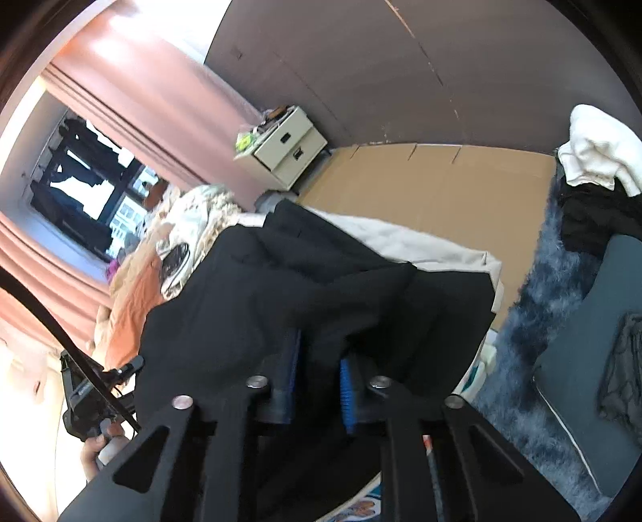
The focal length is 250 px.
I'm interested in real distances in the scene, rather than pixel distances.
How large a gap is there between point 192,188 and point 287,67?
37.99 inches

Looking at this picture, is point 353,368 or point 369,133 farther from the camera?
point 369,133

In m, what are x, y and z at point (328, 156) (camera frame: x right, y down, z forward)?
(0.078, -0.809, 1.695)

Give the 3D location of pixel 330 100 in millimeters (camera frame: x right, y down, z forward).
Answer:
(71, -934, 1182)

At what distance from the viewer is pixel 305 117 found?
1403 millimetres

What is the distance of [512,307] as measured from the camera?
59.5 centimetres

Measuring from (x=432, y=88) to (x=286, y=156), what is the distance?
91.9 cm

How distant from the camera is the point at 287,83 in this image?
119.1 centimetres

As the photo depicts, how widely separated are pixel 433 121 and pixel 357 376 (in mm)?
1257

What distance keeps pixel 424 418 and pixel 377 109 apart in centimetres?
136.6

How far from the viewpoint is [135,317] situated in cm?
91.6

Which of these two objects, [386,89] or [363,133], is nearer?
[386,89]

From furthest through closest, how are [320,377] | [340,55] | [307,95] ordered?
[307,95] > [340,55] > [320,377]

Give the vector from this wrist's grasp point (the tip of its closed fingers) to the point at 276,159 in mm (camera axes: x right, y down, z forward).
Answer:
(-241, -681, 1252)

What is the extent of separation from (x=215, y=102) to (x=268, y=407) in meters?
1.975

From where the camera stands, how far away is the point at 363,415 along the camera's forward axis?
0.066 metres

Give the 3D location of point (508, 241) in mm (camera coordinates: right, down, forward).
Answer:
(645, -96, 684)

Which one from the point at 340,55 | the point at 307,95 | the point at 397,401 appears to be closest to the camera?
the point at 397,401

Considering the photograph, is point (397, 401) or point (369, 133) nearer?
point (397, 401)

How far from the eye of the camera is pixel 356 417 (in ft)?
0.215

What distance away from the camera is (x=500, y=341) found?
0.579 meters

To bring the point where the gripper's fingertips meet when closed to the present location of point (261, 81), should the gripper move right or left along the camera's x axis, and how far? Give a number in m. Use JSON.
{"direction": "left", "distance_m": 0.355}

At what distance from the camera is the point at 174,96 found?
1244mm

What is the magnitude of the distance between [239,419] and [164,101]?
1.938m

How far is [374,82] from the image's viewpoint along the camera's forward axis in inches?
36.31

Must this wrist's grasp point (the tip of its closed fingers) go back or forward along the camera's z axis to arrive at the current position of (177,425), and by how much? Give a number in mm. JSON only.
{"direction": "back", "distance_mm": 74}

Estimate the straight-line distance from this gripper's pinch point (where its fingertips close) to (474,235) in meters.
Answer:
0.878
